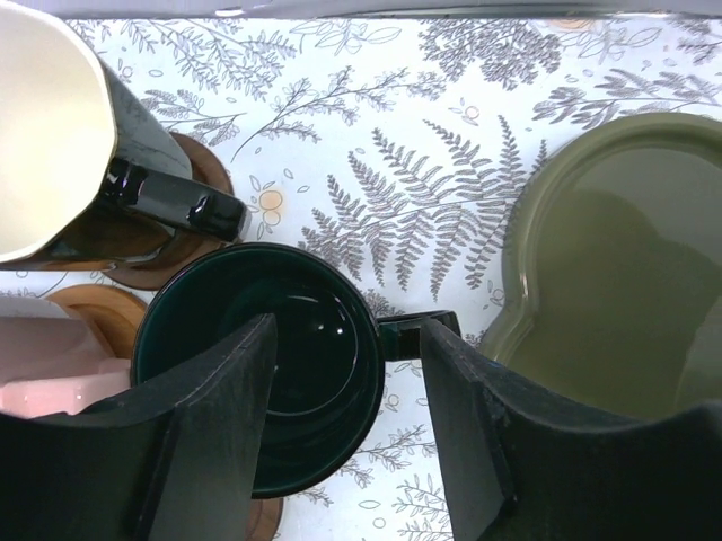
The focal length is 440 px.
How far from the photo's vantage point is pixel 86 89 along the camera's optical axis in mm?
134

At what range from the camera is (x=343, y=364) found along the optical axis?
0.586 feet

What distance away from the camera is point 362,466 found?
0.791ft

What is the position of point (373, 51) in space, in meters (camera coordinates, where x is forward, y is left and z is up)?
(0.254, -0.013, 0.129)

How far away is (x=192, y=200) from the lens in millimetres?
144

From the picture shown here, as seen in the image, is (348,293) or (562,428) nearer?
(562,428)

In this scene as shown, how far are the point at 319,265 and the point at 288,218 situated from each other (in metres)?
0.101

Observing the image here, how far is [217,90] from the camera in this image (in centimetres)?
25.3

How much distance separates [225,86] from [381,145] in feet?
0.318

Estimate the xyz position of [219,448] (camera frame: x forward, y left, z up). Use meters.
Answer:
(0.090, 0.027, -0.036)

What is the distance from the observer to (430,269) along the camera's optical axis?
247 millimetres

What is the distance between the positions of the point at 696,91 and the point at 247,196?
0.264m

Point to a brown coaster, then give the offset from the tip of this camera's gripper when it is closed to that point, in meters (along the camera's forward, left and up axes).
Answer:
[272, 524], offset (0.086, 0.041, -0.116)

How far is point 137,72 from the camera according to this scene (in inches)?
10.02

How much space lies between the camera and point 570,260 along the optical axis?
240 millimetres

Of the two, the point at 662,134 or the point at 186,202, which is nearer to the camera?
the point at 186,202

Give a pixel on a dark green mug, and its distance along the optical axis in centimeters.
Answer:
(316,355), 18.3 centimeters

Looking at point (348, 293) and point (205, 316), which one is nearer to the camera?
point (348, 293)

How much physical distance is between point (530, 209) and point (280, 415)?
6.43 inches

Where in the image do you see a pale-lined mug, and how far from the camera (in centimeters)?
(46,124), 14.5 centimeters
